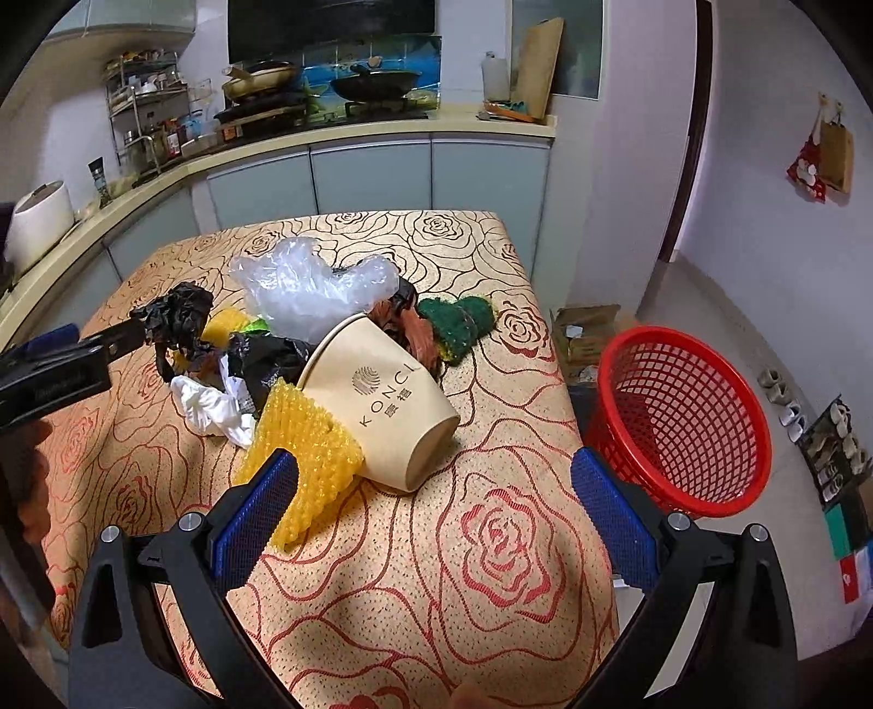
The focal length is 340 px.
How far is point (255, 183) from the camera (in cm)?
83.8
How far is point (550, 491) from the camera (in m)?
0.179
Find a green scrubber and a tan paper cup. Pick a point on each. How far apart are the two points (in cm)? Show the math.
Green scrubber: pixel (459, 323), depth ≈ 24.7 cm
Tan paper cup: pixel (377, 390), depth ≈ 18.1 cm
Gap across the image ≈ 6.5 cm
Depth gap = 24.7 - 18.1 = 6.6 cm
Straight-line distance = √(gap across the image² + depth gap²) = √(6.5² + 6.6²) = 9.3 cm
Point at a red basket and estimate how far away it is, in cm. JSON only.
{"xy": [677, 422], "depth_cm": 32.5}
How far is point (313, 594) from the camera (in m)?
0.136
